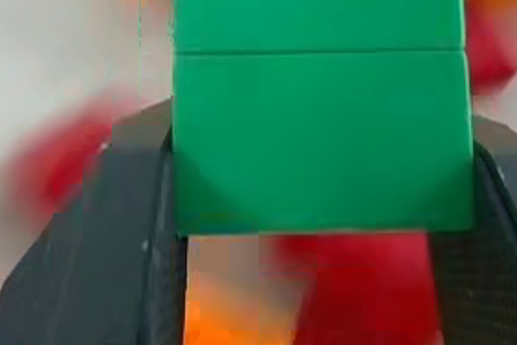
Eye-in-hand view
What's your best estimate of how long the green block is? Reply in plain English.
The span of the green block along its longest direction is 3.2 centimetres.
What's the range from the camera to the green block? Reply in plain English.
The distance from the camera to the green block is 8.1 centimetres.
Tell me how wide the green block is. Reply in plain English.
The green block is roughly 1.9 centimetres across.
